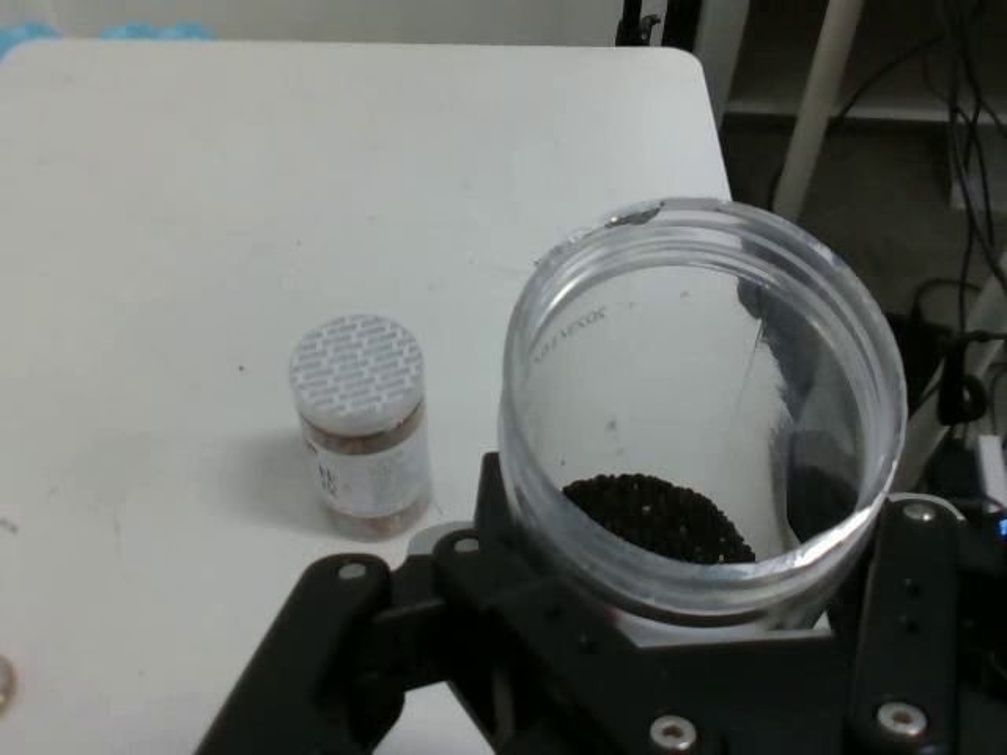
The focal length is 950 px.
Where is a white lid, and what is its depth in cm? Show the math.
Pixel: (357, 365)
Edge pixels: (291, 388), (421, 362)
Size in pixels = √((421 − 291)² + (388 − 362)²) = 133 px
Real size ≈ 6.1 cm
Depth = focal length × real size / size in pixels = 950 × 6.1 / 133 = 43.6 cm
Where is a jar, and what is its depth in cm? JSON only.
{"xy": [697, 346], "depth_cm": 19.6}
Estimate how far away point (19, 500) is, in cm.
53.6
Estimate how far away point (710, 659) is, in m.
0.115
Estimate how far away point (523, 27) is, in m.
1.185
